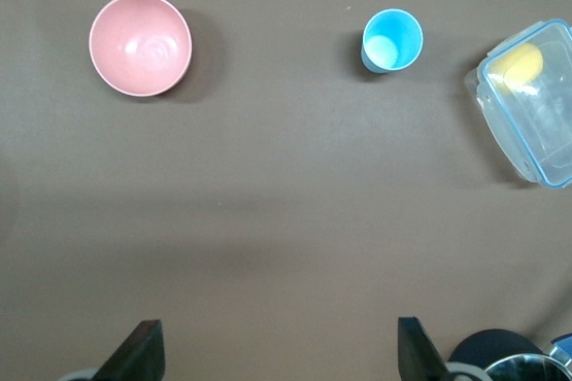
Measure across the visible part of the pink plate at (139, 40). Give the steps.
Real span: about 13.2 cm
Edges: (89, 44), (191, 44)
Span in pixels = 191 - 89 = 102 px
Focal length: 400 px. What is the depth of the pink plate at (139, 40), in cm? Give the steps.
Distance from the camera = focal length * real span / span in pixels = 400 * 13.2 / 102 = 51.8 cm
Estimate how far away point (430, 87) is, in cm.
59.1
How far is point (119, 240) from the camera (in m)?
0.591
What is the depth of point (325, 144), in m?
0.591
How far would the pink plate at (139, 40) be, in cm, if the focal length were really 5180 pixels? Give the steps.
Distance from the camera = focal length * real span / span in pixels = 5180 * 13.2 / 102 = 670.4 cm
